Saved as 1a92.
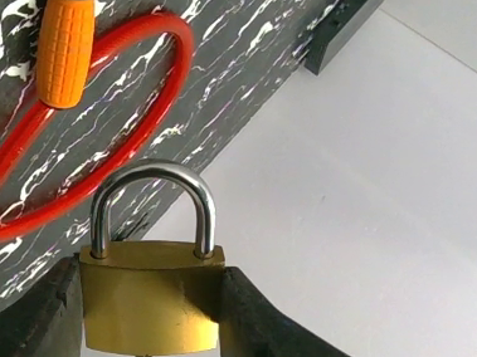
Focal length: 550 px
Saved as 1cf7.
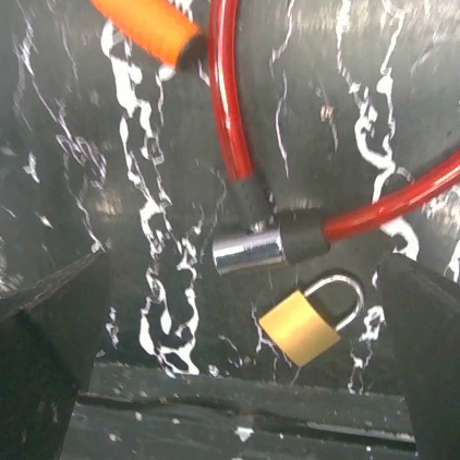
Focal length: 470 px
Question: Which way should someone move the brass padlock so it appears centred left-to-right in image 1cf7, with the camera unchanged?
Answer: left

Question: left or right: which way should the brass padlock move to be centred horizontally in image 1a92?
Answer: right

